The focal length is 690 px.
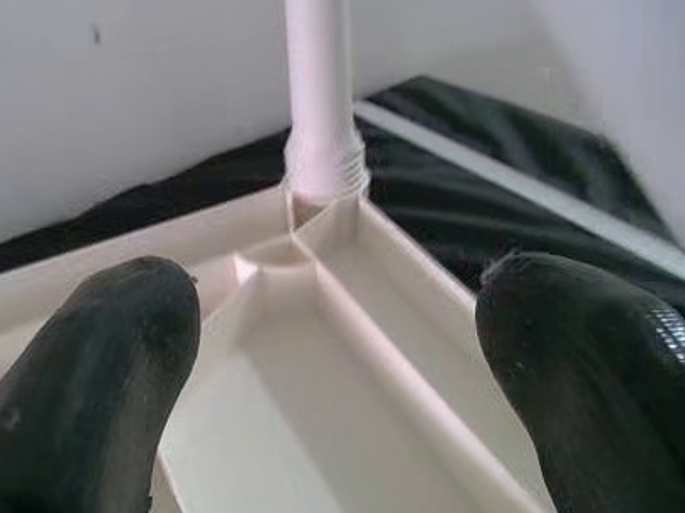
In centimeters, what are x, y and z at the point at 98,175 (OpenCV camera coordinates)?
(-18.0, -6.0, 48.7)

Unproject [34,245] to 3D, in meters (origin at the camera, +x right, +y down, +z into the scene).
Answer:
(-0.217, -0.008, 0.461)

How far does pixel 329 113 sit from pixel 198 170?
0.640ft

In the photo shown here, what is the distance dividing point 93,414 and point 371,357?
0.955ft

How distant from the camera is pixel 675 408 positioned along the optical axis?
0.065m

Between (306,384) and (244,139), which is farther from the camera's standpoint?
(244,139)

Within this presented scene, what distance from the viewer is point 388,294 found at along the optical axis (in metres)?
0.388

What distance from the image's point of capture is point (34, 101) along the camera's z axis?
0.438 m

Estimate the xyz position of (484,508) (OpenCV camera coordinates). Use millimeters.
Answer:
(55, 100, 273)

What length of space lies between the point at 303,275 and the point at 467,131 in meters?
0.262

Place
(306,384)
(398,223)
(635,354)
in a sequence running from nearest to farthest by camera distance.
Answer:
(635,354) < (306,384) < (398,223)

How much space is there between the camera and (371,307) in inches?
15.05

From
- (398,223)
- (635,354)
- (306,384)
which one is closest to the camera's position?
(635,354)

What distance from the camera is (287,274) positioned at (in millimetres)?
393

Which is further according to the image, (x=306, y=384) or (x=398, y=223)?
(x=398, y=223)

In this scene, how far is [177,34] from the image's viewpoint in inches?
19.10

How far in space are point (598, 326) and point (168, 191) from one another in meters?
0.469

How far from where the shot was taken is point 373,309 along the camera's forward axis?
0.381 metres

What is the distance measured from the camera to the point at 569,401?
0.078m

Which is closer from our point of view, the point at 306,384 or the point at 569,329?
the point at 569,329

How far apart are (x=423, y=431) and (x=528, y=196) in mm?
238

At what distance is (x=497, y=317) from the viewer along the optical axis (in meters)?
0.099

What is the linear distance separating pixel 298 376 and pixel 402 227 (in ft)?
0.478
